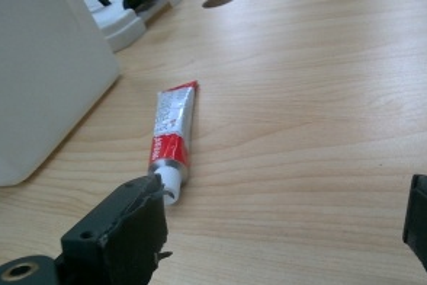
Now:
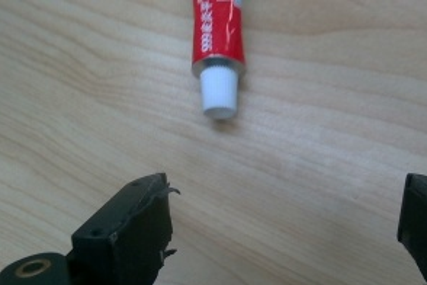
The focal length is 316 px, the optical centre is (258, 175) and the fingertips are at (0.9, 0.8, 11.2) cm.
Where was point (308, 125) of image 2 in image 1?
[240, 196]
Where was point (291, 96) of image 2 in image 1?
[225, 182]
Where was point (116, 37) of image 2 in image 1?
[108, 181]
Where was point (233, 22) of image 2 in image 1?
[175, 142]
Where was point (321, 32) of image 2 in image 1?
[244, 142]
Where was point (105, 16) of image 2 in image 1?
[103, 172]
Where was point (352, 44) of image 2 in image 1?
[266, 142]
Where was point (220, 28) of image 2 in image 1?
[165, 146]
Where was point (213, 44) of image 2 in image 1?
[160, 154]
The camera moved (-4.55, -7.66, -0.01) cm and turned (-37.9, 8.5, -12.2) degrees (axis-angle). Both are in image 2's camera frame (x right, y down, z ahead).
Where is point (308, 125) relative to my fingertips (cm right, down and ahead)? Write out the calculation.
In image 1: (240, 196)
Lens distortion: small
Without the rotation = (240, 196) rotated by (37.9, -8.5, 12.2) degrees = (203, -52)
Parallax in y = -52 - 125 = -177 px
Pixels from centre = -52 - 175 = -227 px
Depth = (focal length * move down - pixels from centre * move ahead) / parallax = (316 * (-7.66) - (-227) * (-0.01)) / (-177) = (-2420.56 - 2.27) / (-177) = -2422.83 / (-177) = 13.7 cm
Right of the camera = (x - centre x) * depth / focal length = (308 - 258) * 13.7 / 316 = 2.2 cm
Down from the camera = (y - centre y) * depth / focal length = (125 - 175) * 13.7 / 316 = -2.2 cm
From the fingertips = (right, down, depth) - fingertips = (2.2, -2.2, 13.7) - (0.9, 0.8, 11.2) = (1.3, -3.0, 2.5) cm
Is that point where the fingertips would close? no
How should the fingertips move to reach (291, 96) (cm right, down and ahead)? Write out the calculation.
In image 1: (225, 182)
Lens distortion: small
Without the rotation = (225, 182) rotated by (37.9, -8.5, 12.2) degrees = (186, -79)
Parallax in y = -79 - 96 = -175 px
Pixels from centre = -79 - 175 = -254 px
Depth = (focal length * move down - pixels from centre * move ahead) / parallax = (316 * (-7.66) - (-254) * (-0.01)) / (-175) = (-2420.56 - 2.54) / (-175) = -2423.1 / (-175) = 13.8 cm
Right of the camera = (x - centre x) * depth / focal length = (291 - 258) * 13.8 / 316 = 1.4 cm
Down from the camera = (y - centre y) * depth / focal length = (96 - 175) * 13.8 / 316 = -3.5 cm
From the fingertips = (right, down, depth) - fingertips = (1.4, -3.5, 13.8) - (0.9, 0.8, 11.2) = (0.5, -4.3, 2.6) cm
Is that point where the fingertips would close? no
